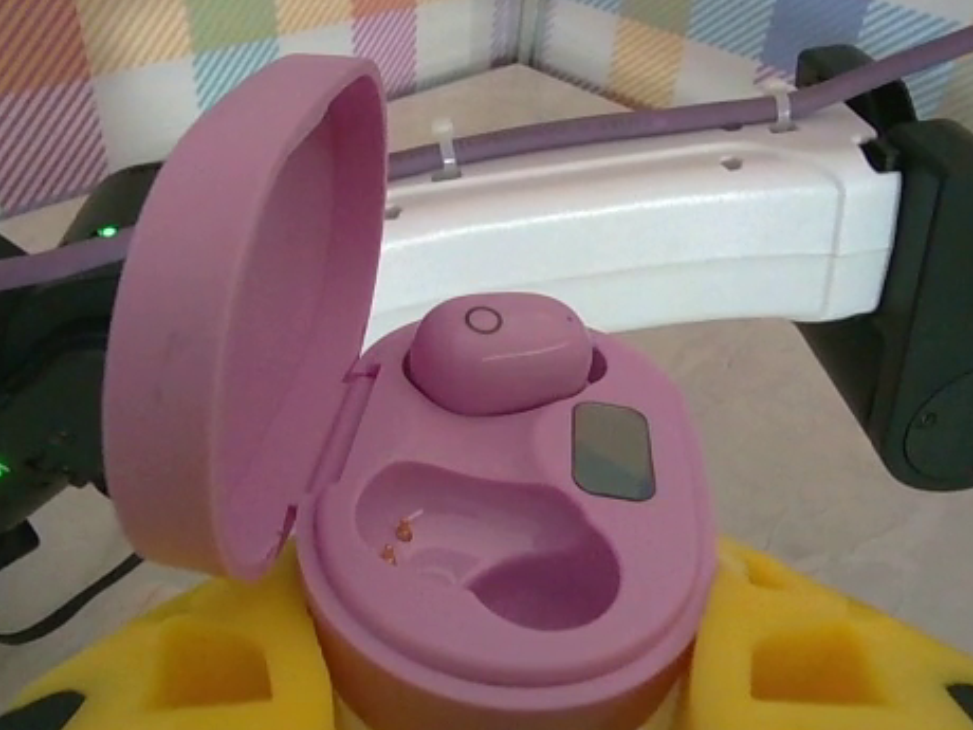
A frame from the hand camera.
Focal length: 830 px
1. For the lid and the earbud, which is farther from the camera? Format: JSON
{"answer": "earbud"}
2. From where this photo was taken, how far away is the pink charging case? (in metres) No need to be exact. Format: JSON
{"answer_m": 0.08}
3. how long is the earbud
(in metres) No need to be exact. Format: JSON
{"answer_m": 0.02}
